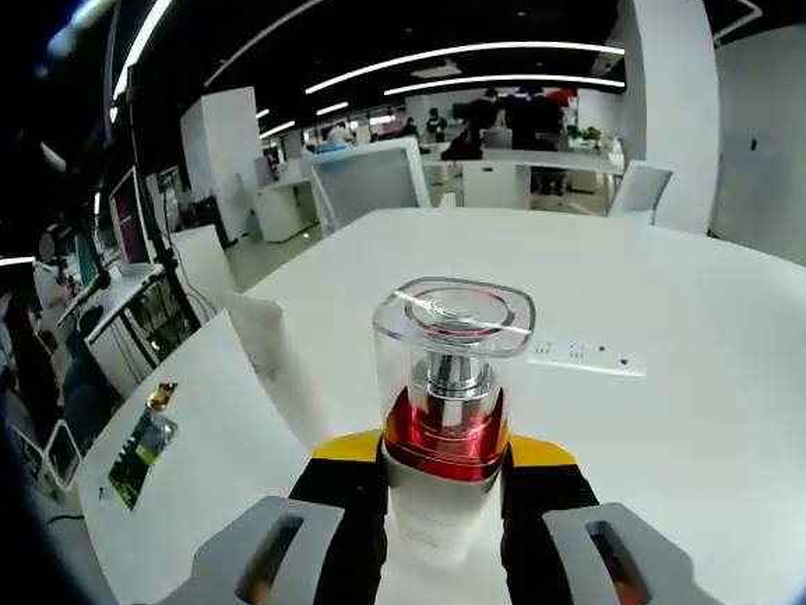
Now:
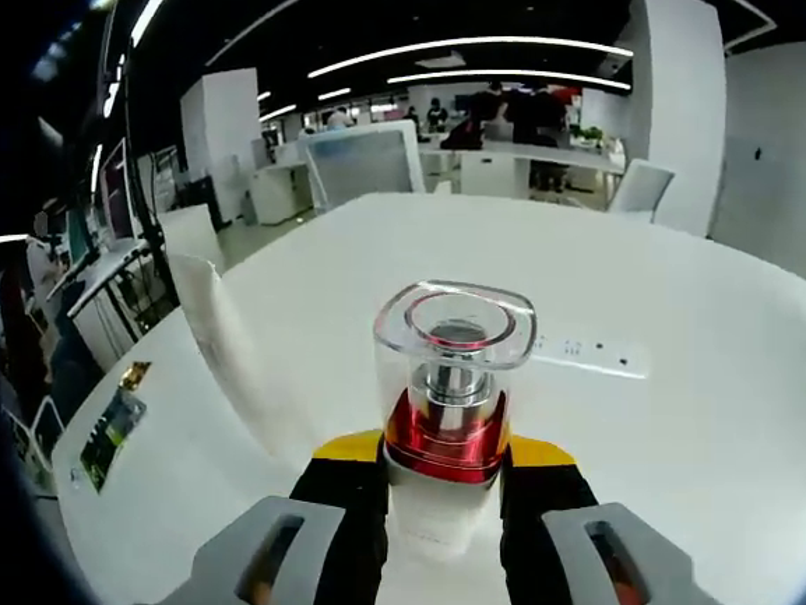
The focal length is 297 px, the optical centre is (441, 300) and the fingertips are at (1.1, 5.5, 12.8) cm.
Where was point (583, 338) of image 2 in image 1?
[586, 342]
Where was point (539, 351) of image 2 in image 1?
[545, 356]
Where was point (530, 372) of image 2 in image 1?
[532, 372]
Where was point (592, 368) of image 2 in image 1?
[595, 369]
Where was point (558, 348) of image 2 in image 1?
[562, 353]
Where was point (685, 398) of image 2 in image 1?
[682, 393]
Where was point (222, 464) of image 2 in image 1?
[258, 476]
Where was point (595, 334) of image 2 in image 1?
[597, 337]
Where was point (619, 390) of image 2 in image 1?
[620, 389]
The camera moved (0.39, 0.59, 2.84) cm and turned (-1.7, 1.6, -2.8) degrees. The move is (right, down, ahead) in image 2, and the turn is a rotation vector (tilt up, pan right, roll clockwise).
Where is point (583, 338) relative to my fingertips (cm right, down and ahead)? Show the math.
Same point in image 1: (586, 342)
Lens distortion: too large to triangulate
Depth by eye ≈ 30.6 cm
Right of the camera ≈ 16.0 cm
Down from the camera ≈ 4.4 cm
From the fingertips = (right, down, depth) − fingertips = (16.0, 4.4, 30.6) − (1.1, 5.5, 12.8) = (14.9, -1.1, 17.8) cm
Between the fingers? no
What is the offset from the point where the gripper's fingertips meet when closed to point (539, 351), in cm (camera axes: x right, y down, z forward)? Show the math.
Same point in image 1: (545, 356)
Lens distortion: small
Corrected for the turn = (545, 356) rotated by (1.7, -1.6, 2.8) degrees = (533, 351)
Disparity in x = 533 − 539 = -6 px, too small to triangulate
Depth by eye ≈ 29.5 cm
Right of the camera ≈ 10.3 cm
Down from the camera ≈ 5.4 cm
From the fingertips = (right, down, depth) − fingertips = (10.3, 5.4, 29.5) − (1.1, 5.5, 12.8) = (9.2, -0.1, 16.7) cm
Between the fingers? no
